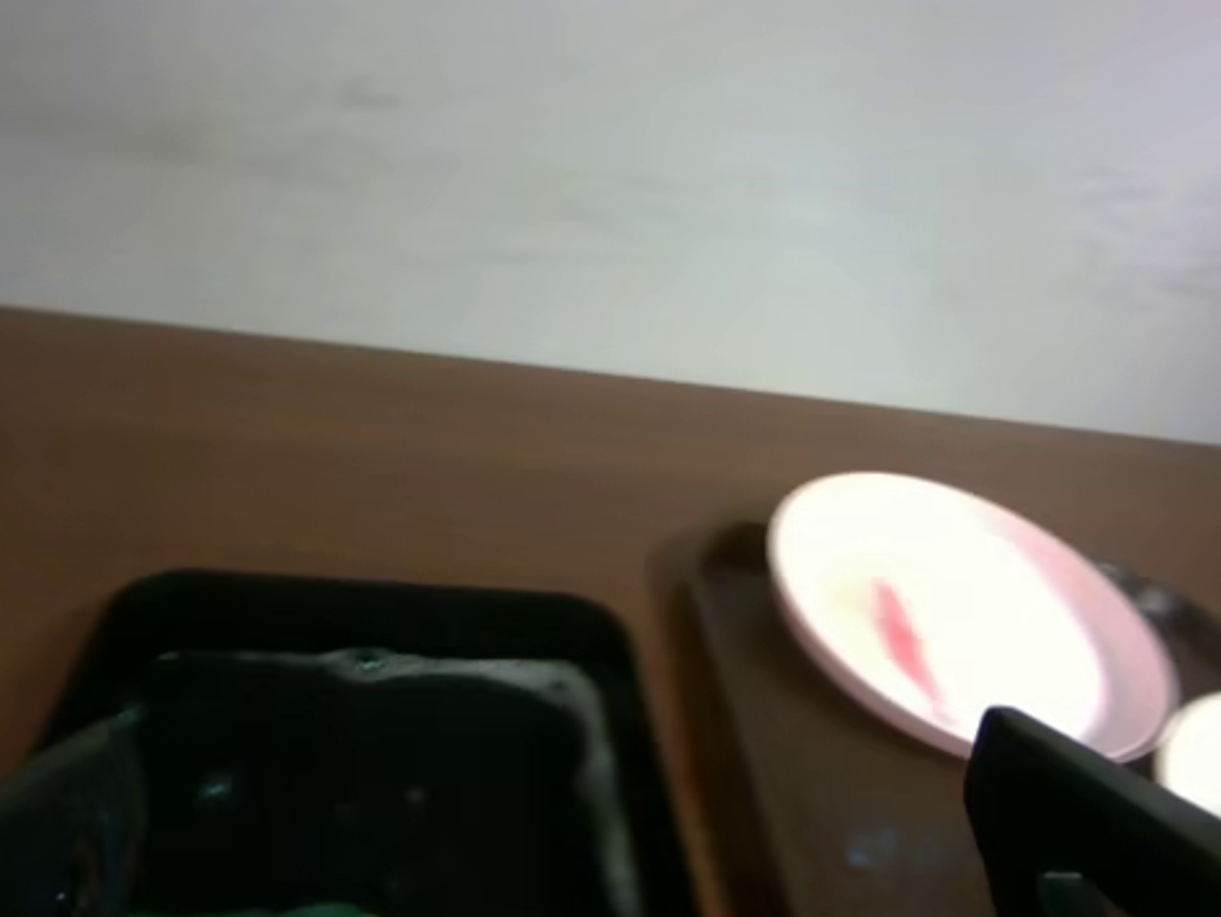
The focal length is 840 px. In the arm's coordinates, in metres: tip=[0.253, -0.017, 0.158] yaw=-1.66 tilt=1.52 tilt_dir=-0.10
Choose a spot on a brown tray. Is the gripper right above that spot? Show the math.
Brown tray: pixel (866, 838)
Spot straight below the gripper: below the picture
Offset right in the picture ≈ 0.144 m
Offset up in the picture ≈ 0.134 m
Picture right, in the arm's axes = (cos(yaw), sin(yaw)) = (cos(-1.66), sin(-1.66)) = (-0.089, -0.996)
Picture up, in the arm's axes = (-sin(yaw), cos(yaw)) = (0.996, -0.089)
Move = offset right * picture right + offset up * picture up = 0.144 * (-0.089, -0.996) + 0.134 * (0.996, -0.089) = (0.121, -0.155) m
Target = tip + move = (0.253, -0.017) + (0.121, -0.155) = (0.374, -0.172) m
Distance to move = sqrt(0.121^2 + (-0.155)^2) = 0.197 m
Lined up (within 0.02 m)? 0.197 >= 0.02, so no
